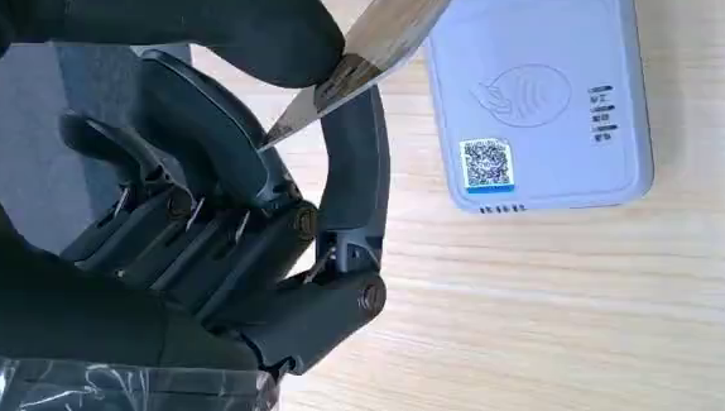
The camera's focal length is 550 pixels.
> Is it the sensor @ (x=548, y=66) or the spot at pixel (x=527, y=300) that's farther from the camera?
The spot at pixel (x=527, y=300).
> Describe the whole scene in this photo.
A black robotic hand with jointed fingers is holding a flat, pointed object over a pale wood-grain surface. To the right lies a light-coloured plastic device with rounded corners, a contactless symbol and a QR code sticker. A grey area is visible at the left, behind the fingers.
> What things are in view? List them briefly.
A black robotic hand, a flat pointed object, a pale plastic device with a QR code sticker, a wood-grain surface and clear plastic film
